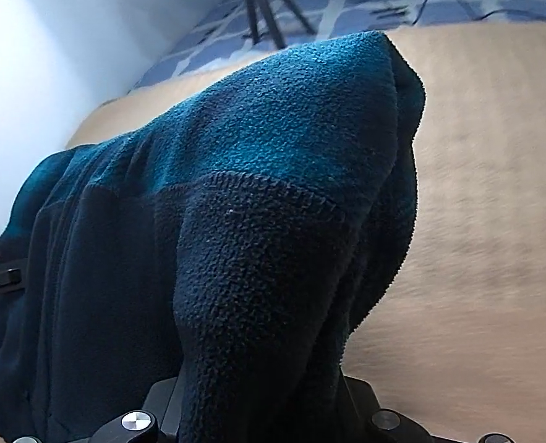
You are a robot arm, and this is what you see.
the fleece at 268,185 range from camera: 0.07 metres
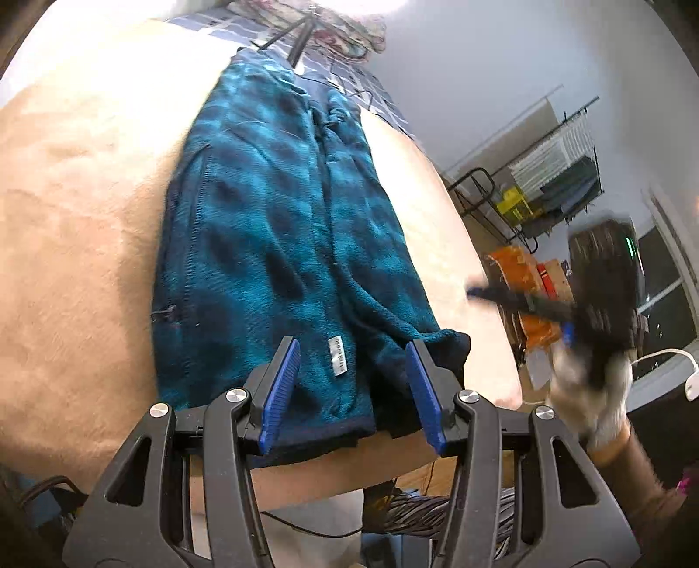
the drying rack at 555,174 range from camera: 2.05 metres
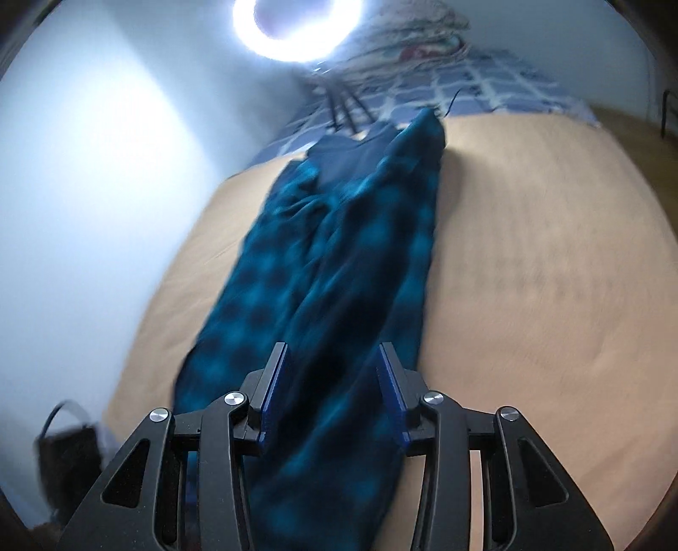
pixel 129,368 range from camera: 0.45 metres
